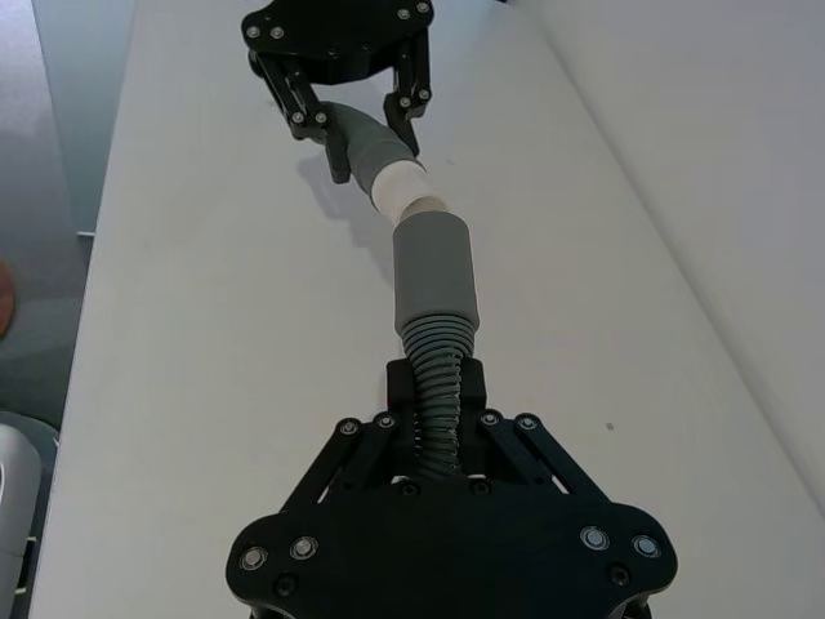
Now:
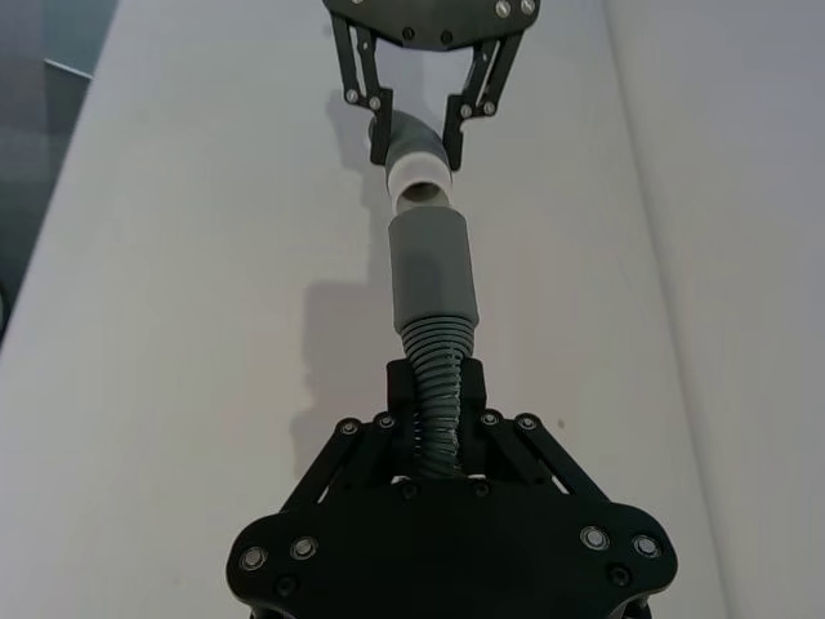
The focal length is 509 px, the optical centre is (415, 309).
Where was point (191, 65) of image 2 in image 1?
[177, 176]
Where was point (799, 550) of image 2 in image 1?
out of view
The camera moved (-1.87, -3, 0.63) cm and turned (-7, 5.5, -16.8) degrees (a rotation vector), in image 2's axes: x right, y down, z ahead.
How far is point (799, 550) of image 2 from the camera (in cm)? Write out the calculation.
Match in image 1: out of view, so can't triangulate
Depth by eye ≈ 36.0 cm
